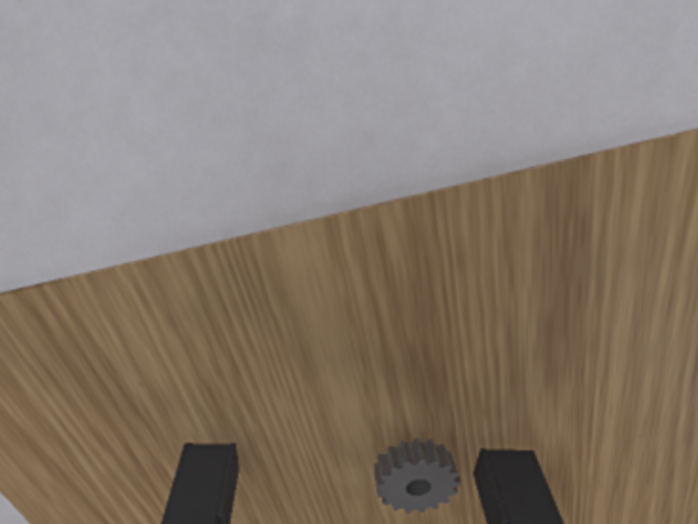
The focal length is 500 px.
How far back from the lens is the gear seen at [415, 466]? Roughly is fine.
Approximately 0.14 m.
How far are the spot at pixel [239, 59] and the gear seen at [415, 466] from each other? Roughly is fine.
Roughly 0.11 m in a straight line.
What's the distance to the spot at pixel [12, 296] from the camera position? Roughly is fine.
Roughly 0.11 m from the viewpoint.
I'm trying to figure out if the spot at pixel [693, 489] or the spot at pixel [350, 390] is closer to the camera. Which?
Going with the spot at pixel [350, 390].
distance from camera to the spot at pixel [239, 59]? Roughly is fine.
Roughly 0.09 m from the viewpoint.
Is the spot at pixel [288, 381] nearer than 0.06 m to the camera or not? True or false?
False
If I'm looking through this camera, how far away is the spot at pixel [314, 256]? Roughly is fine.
It's about 0.11 m away.
